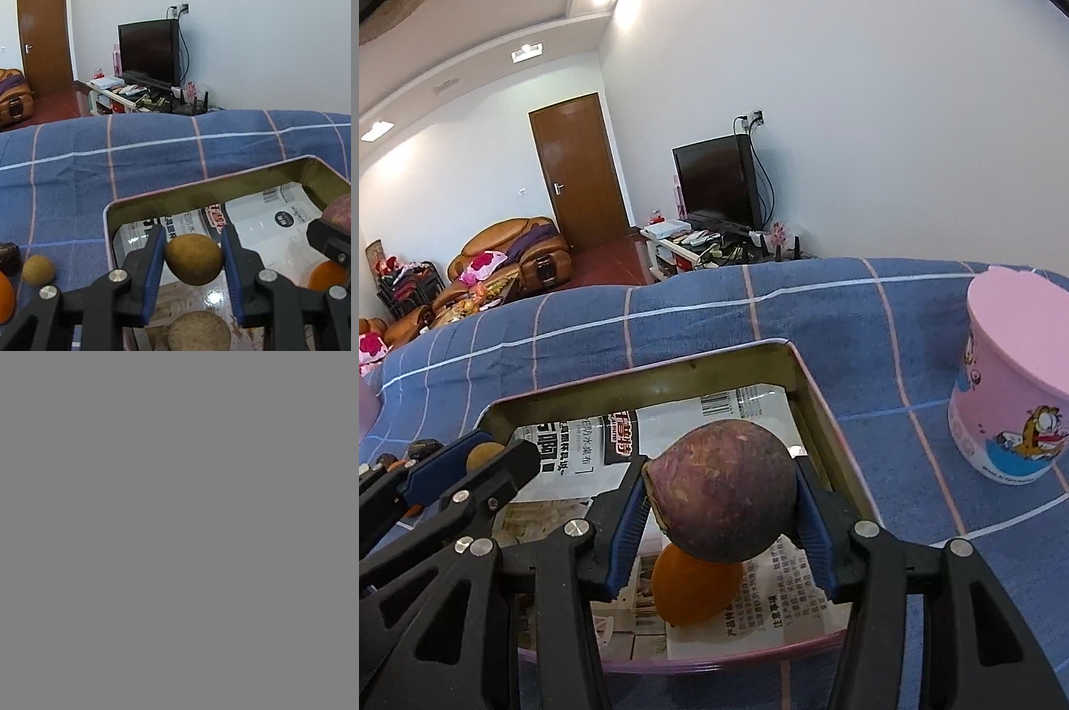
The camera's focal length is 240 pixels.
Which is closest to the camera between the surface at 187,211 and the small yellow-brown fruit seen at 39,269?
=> the small yellow-brown fruit seen at 39,269
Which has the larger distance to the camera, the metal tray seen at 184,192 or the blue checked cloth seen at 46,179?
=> the blue checked cloth
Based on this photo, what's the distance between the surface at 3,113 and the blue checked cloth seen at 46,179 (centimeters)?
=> 305.4cm
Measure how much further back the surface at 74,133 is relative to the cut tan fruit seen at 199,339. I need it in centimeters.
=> 13.5cm
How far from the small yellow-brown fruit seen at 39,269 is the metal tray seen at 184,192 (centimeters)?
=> 13.1cm
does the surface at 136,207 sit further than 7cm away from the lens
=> yes
